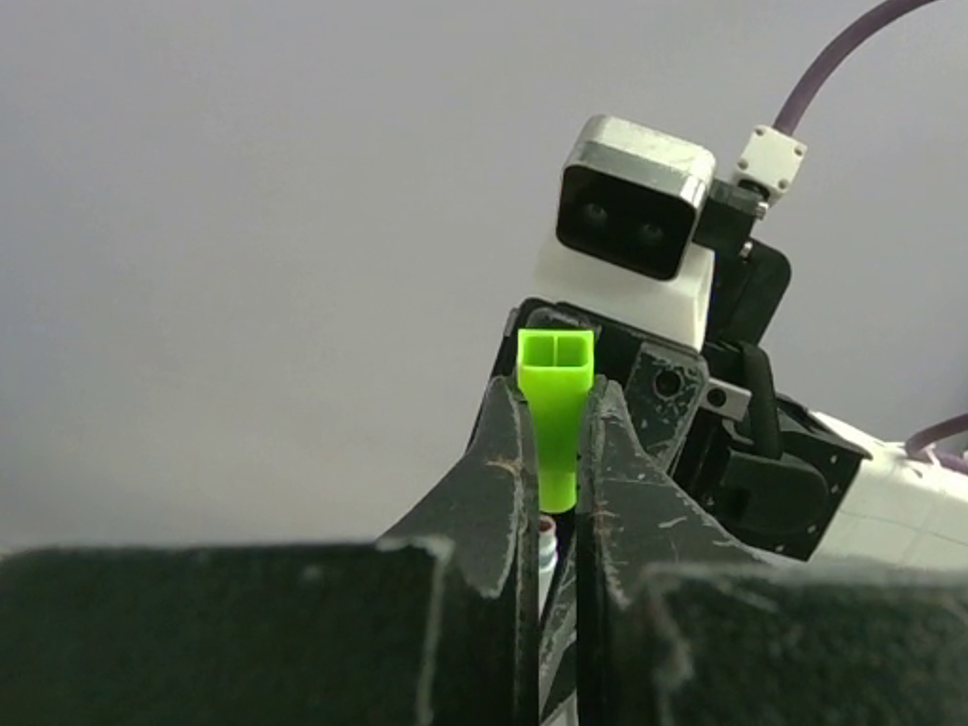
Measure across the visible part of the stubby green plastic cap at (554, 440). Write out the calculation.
True size ≈ 3.2 cm
Edges: (554, 329), (554, 513)
Size in the image = 513 − 329 = 184 px
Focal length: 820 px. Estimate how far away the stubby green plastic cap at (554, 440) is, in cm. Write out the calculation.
Depth = focal length × true size / size in the image = 820 × 3.2 / 184 = 14.3 cm
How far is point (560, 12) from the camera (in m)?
0.66
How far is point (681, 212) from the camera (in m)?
0.23
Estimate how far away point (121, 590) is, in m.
0.03
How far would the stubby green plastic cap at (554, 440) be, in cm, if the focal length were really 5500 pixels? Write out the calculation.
Depth = focal length × true size / size in the image = 5500 × 3.2 / 184 = 95.7 cm
